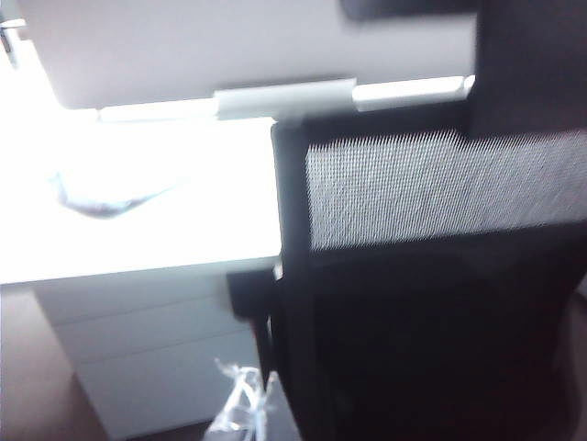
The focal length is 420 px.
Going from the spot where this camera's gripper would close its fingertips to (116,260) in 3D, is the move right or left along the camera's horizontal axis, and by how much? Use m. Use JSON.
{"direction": "left", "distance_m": 0.243}

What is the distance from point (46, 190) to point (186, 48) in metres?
0.51

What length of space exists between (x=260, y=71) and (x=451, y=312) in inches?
31.95

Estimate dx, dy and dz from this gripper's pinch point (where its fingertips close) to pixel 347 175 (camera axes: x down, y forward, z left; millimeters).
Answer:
(-82, 303, -53)

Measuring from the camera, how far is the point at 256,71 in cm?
109.9

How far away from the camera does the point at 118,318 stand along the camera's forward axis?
921 millimetres

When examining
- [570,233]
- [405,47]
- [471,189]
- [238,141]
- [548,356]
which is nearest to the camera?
[471,189]

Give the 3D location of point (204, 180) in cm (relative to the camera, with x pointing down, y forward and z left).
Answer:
(-7.5, 76.2, 17.6)

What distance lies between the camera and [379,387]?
62.2cm

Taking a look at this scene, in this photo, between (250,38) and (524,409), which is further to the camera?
(250,38)

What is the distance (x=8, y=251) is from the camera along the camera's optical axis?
60.9 centimetres

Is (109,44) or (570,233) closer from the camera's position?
(570,233)

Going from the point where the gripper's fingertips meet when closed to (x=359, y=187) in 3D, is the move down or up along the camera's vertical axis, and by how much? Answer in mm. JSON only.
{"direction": "up", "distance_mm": 71}

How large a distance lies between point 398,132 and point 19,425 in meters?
1.46

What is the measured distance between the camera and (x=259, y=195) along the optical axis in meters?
0.70

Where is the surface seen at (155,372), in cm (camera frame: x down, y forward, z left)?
(37.3, 103.4, 36.0)

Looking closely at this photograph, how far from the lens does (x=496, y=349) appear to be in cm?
61.4

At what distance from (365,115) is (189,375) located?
911mm

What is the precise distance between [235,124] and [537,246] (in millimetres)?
717

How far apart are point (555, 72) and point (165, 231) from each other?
51.8cm

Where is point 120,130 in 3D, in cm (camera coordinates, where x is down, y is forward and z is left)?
(-21.9, 101.3, 43.7)

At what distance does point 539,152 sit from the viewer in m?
0.41

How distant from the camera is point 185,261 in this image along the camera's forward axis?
1.844 feet

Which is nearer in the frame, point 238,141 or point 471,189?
point 471,189

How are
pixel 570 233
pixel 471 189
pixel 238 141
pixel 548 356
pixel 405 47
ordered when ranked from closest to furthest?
pixel 471 189
pixel 570 233
pixel 548 356
pixel 238 141
pixel 405 47

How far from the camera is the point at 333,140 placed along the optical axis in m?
0.37

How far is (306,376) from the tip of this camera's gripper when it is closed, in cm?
51.4
